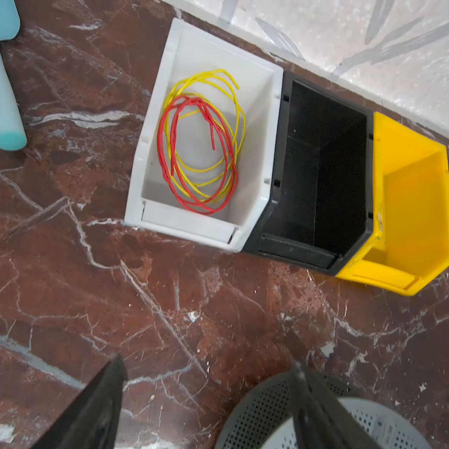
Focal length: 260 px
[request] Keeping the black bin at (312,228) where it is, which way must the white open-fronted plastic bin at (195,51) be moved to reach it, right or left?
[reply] right
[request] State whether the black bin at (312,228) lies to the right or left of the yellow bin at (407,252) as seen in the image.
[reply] left
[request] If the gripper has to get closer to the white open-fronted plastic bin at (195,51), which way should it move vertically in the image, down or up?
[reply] up
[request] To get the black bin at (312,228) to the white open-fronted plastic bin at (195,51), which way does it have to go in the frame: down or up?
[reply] up
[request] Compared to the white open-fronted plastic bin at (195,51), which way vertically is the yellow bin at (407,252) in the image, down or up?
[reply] down
